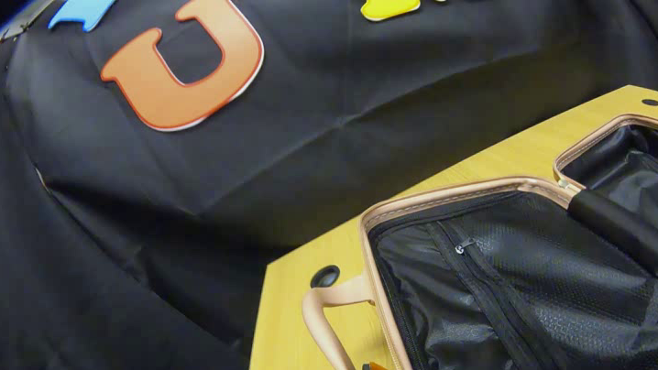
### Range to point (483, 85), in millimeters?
472 mm.

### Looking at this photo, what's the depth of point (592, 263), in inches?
6.4 in.

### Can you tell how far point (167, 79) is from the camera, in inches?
17.7 in.

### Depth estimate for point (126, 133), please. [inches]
18.2 in.

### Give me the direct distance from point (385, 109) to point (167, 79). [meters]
0.397 m.

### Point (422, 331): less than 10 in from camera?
Yep.

